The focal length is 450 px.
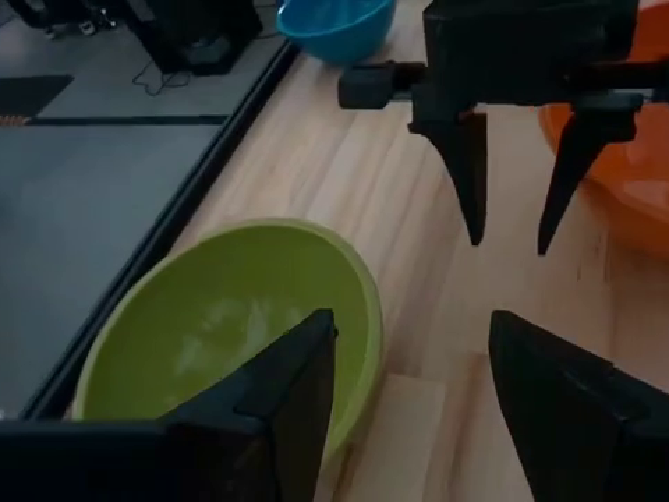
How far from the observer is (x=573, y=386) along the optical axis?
67 millimetres

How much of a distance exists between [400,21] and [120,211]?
1830 millimetres

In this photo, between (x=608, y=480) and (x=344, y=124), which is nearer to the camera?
(x=608, y=480)

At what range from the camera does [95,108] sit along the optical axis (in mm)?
2799

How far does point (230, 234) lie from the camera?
0.33 m

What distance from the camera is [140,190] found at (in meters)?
2.15

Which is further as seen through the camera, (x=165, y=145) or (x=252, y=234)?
(x=165, y=145)

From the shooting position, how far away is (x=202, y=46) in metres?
2.53

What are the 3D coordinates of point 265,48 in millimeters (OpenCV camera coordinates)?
(-382, -1141, 2595)

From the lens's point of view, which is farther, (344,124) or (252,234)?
(344,124)

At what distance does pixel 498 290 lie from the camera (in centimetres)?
31.7

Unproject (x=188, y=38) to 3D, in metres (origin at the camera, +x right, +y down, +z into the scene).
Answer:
(-0.773, -1.139, 2.509)

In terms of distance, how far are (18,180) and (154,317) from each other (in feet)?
8.99

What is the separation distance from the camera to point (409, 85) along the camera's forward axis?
0.23 meters

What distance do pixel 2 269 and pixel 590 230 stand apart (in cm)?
243.4

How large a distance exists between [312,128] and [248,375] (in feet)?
1.53

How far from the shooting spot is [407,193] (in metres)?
0.41
